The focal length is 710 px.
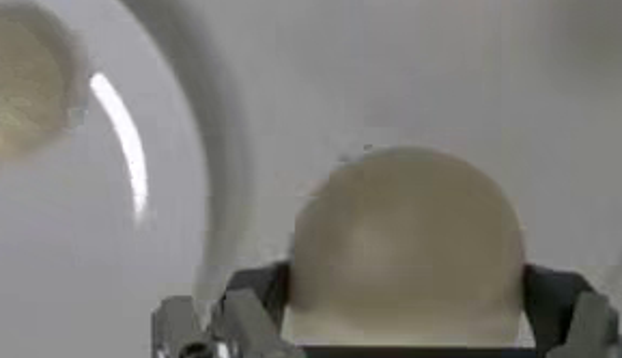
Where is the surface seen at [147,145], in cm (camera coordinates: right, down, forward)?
(-9.4, -2.0, 41.8)

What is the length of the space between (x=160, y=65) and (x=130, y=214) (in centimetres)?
9.4

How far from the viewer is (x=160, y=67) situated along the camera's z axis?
395mm

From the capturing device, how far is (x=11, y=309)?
441 mm

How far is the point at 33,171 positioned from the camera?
0.424m

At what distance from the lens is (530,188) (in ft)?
1.509

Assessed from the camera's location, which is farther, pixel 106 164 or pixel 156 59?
pixel 106 164

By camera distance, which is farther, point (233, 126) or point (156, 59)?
point (233, 126)

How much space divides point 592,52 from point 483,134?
0.091 m

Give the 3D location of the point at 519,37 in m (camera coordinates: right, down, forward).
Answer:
(0.135, -0.091, 0.438)

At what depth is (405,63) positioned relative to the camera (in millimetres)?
434

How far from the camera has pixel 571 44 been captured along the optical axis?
17.38 inches

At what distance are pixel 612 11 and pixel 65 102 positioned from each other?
0.343m

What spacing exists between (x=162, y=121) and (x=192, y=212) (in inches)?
2.20

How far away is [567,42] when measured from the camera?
0.441 metres

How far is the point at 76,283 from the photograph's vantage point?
440 millimetres

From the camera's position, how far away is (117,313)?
445 millimetres

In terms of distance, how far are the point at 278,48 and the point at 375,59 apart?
0.060 meters

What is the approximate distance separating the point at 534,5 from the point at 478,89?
0.065m

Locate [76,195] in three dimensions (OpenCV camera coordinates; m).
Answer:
(-0.136, 0.008, 0.428)
